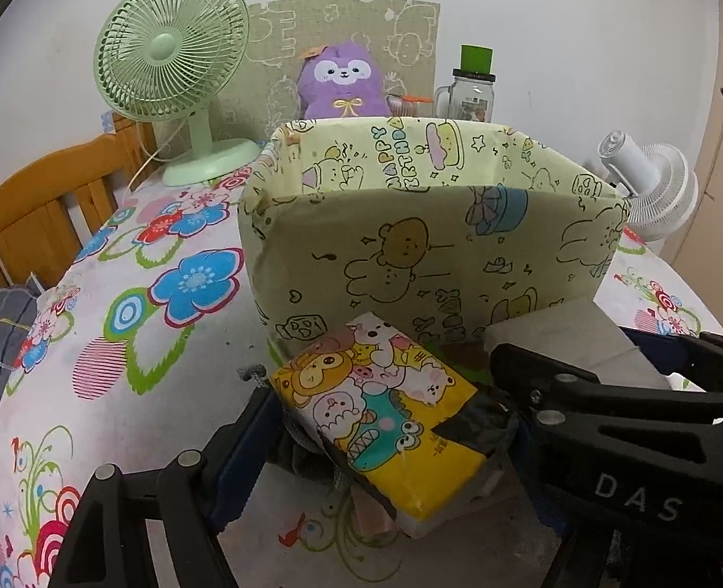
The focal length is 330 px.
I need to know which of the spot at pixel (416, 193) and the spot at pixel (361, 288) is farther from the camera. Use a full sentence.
Seen from the camera, of the spot at pixel (416, 193) and the spot at pixel (361, 288) the further one is the spot at pixel (361, 288).
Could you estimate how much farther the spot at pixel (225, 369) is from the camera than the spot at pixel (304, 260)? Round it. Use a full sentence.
In this image, the spot at pixel (225, 369) is behind the spot at pixel (304, 260) by roughly 2 inches.
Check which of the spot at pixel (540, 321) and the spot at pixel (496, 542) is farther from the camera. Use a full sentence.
Between the spot at pixel (496, 542) and the spot at pixel (540, 321), the one that lies farther from the camera is the spot at pixel (540, 321).
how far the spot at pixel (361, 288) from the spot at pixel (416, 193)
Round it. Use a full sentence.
In the real scene, the spot at pixel (361, 288) and the spot at pixel (416, 193) are separated by 2 inches, point to point.
